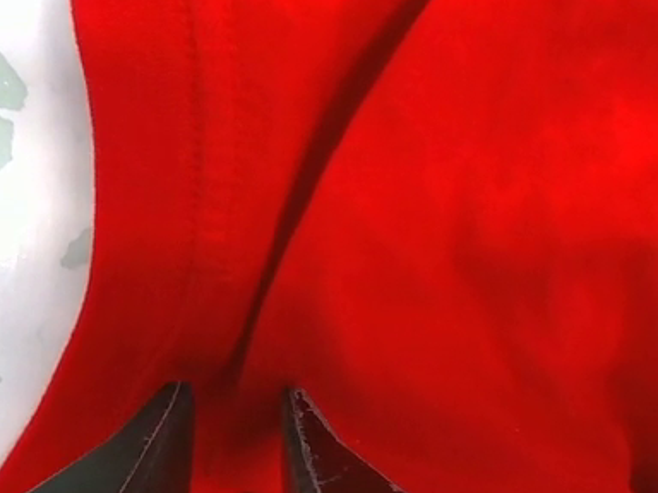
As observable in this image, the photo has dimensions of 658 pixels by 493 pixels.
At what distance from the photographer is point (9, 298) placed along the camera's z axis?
0.441 ft

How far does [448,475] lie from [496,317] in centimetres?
4.5

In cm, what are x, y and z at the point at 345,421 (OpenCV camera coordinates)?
(0.4, 4.3, 16.4)

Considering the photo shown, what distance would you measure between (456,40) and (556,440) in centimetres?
11.0

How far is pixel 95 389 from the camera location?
0.472 feet

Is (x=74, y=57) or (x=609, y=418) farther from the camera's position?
(x=609, y=418)

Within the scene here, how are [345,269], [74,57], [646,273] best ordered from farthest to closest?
[646,273] → [345,269] → [74,57]

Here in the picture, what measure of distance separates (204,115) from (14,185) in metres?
0.040

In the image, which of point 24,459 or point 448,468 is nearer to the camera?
point 24,459

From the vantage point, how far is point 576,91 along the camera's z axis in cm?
15.8

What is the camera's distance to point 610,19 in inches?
6.00

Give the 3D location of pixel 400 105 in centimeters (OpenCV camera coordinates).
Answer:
(1.5, -3.0, 14.7)

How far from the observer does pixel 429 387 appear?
0.166 meters

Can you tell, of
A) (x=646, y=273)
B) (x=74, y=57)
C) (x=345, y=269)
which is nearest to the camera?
(x=74, y=57)

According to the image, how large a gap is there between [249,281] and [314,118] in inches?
1.49

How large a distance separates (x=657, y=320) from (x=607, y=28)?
7.5 cm

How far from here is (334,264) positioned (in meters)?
0.152

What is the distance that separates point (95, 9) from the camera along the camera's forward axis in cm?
12.2

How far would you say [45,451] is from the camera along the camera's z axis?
144mm

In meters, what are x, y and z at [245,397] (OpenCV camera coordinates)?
(-0.020, 0.037, 0.158)

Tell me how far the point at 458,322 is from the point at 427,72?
0.060m

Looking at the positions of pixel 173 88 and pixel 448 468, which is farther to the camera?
pixel 448 468

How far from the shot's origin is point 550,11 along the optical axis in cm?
14.8
